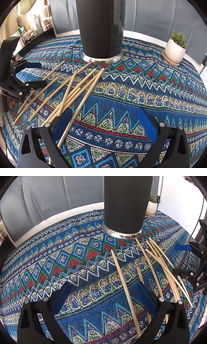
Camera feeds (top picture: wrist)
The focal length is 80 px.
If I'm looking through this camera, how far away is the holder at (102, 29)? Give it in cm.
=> Somewhere near 12.0 cm.
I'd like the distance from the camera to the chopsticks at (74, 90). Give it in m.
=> Somewhere near 0.134 m.
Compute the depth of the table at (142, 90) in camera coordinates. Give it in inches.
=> Its depth is about 5.2 in.
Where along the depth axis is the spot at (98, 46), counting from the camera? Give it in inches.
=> The camera is 5.9 in from the spot at (98, 46).
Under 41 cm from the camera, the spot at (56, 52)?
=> yes
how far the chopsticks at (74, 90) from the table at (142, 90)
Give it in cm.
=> It's about 12.2 cm.
